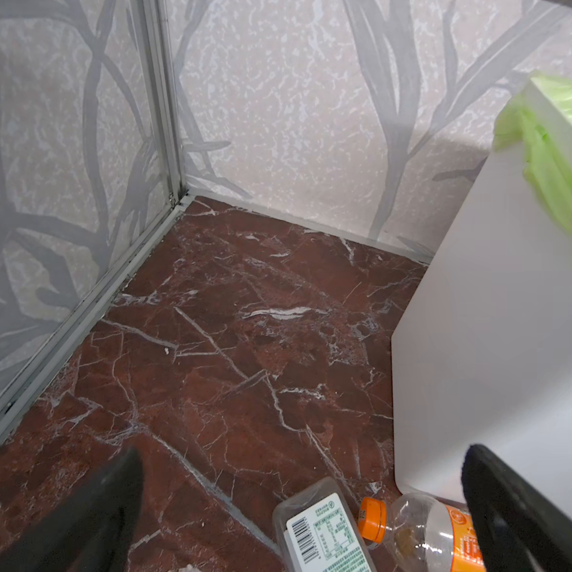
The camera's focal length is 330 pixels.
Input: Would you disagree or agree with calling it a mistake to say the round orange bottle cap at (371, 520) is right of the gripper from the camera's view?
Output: disagree
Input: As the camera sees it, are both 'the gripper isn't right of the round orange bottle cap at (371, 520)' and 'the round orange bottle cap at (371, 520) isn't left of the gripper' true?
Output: yes
